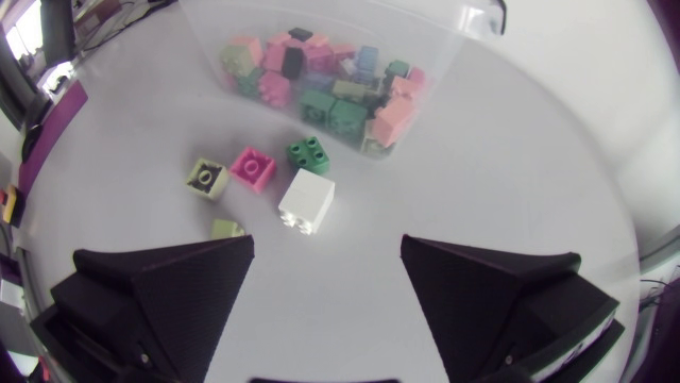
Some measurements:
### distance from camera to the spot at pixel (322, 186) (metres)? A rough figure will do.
0.19 metres

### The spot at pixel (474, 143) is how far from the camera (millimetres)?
257 millimetres

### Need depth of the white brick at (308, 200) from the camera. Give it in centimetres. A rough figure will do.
19 centimetres

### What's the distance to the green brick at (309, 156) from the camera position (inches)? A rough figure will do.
9 inches

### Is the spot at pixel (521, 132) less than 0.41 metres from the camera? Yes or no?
Yes

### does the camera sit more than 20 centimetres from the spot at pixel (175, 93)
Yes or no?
Yes

